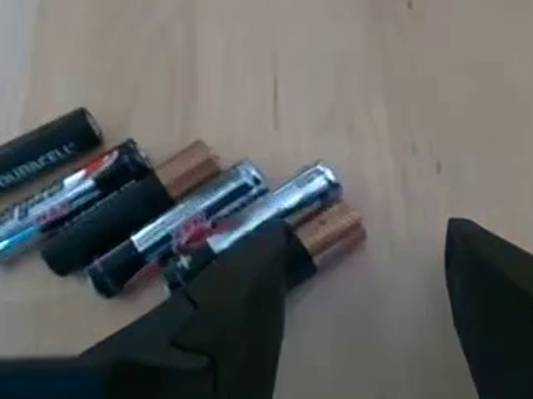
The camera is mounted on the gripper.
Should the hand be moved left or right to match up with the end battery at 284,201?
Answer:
Left, that's it.
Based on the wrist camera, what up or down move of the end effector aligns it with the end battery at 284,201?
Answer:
Roughly 0.6 cm up.
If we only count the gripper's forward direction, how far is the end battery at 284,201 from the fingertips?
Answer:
It's 1.2 cm.
